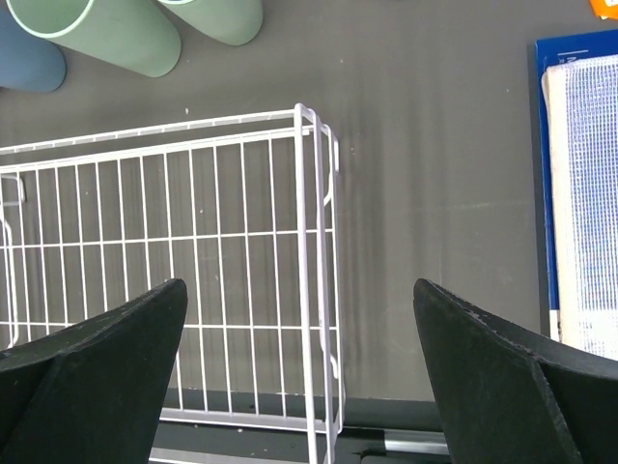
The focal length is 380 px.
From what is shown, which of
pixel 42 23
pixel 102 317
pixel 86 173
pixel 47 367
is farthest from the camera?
pixel 86 173

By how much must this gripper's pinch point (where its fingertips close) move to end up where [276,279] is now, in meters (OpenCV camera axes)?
(-0.029, 0.025, 0.232)

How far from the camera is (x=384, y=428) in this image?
0.371 metres

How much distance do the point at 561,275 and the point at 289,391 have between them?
0.271 metres

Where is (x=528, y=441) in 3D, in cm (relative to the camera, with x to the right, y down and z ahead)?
(4.3, 4.0, 7.3)

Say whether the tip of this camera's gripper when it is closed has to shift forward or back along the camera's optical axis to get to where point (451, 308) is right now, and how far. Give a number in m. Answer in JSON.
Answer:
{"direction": "back", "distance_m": 0.037}

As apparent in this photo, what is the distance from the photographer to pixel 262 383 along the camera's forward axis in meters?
0.393

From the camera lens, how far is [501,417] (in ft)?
0.273

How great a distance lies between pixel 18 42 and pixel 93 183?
0.149 metres

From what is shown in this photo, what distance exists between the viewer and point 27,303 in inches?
18.09

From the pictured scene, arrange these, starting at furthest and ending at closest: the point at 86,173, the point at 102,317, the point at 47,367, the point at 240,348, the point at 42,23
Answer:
the point at 86,173, the point at 240,348, the point at 42,23, the point at 102,317, the point at 47,367

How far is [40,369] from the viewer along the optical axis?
0.222 ft

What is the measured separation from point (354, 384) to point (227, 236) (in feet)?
0.642

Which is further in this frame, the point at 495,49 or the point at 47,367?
the point at 495,49

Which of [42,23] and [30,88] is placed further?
[30,88]

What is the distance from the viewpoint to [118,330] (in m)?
0.094

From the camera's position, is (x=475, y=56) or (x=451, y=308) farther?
(x=475, y=56)

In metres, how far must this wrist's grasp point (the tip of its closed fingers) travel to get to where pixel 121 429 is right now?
0.075

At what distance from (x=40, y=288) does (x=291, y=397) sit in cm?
33.4

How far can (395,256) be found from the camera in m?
0.354

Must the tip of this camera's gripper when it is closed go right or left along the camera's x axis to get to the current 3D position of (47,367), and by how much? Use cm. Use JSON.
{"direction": "left", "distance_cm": 4.5}

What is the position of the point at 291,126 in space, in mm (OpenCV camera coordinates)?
(-17, -107, 371)

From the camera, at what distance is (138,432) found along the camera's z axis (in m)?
0.106

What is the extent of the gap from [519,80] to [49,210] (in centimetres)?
51.7

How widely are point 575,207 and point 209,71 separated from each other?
14.21 inches

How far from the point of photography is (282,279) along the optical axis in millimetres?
382

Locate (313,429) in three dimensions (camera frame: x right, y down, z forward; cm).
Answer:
(0.3, 13.8, 26.7)
